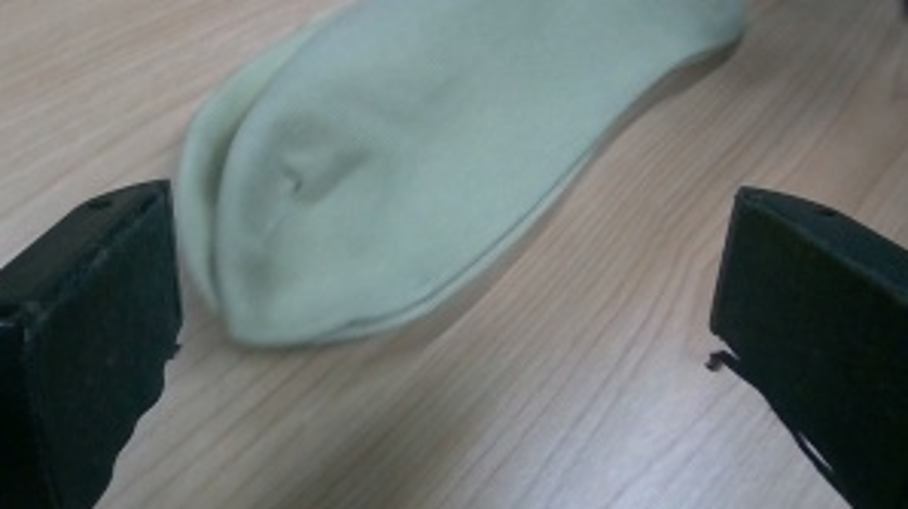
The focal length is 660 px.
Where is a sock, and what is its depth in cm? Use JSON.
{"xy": [388, 144], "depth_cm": 15.5}
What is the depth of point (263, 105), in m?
0.142
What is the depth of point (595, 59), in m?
0.182
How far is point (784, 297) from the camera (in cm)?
8.0
